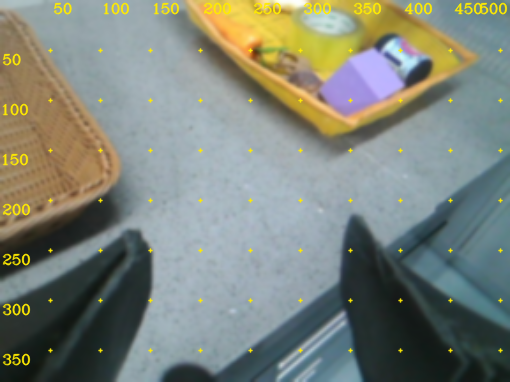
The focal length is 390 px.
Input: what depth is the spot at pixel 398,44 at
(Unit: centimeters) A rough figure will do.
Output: 55
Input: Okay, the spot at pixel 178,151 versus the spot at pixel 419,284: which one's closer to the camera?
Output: spot at pixel 419,284
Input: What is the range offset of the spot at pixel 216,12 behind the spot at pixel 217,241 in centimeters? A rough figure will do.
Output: 22
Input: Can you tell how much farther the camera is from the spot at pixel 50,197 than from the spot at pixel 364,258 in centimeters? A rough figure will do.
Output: 25
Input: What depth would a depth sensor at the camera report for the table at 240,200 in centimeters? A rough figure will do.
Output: 39
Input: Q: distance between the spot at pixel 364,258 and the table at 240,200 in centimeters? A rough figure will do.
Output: 30
